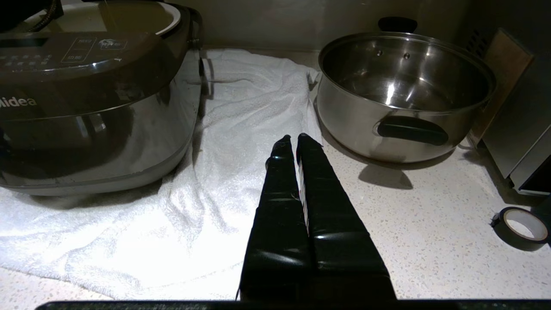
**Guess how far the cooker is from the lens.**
23.4 centimeters.

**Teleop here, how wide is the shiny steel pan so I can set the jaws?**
18.8 centimeters.

